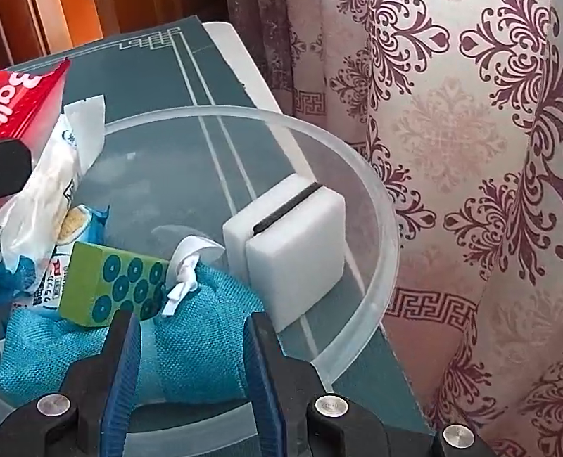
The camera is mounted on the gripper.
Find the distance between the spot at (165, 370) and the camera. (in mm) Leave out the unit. 143
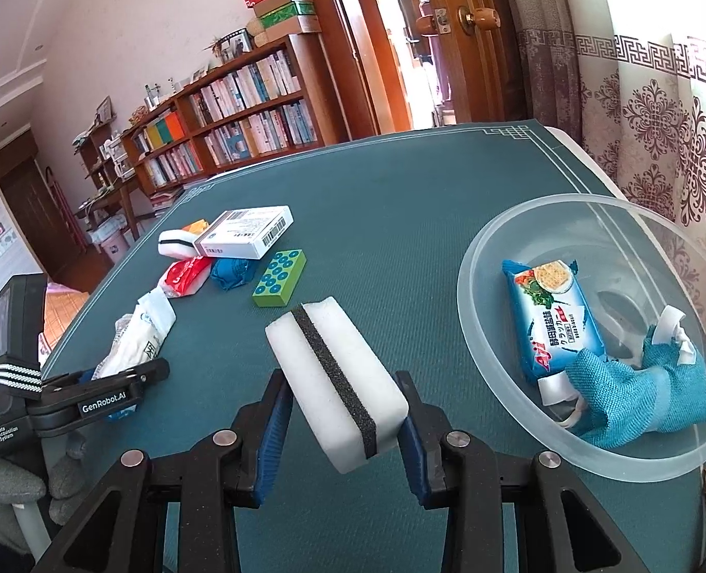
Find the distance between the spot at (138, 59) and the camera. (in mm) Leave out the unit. 1373
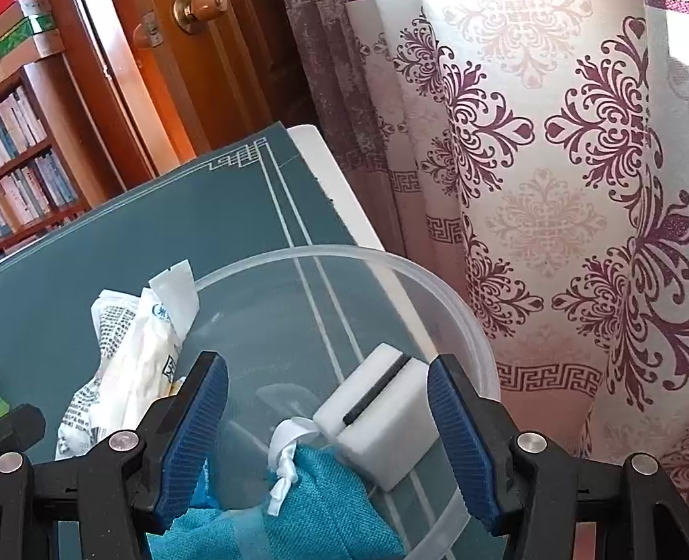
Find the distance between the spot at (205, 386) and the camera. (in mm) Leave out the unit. 101
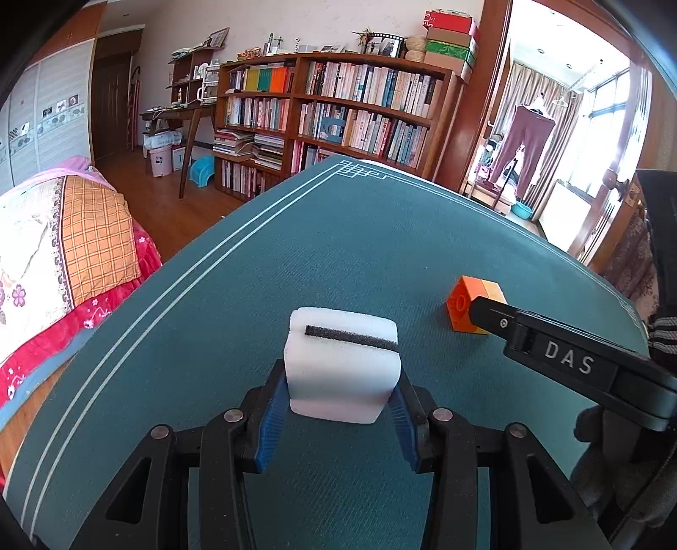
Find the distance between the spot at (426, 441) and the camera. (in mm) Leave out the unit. 69
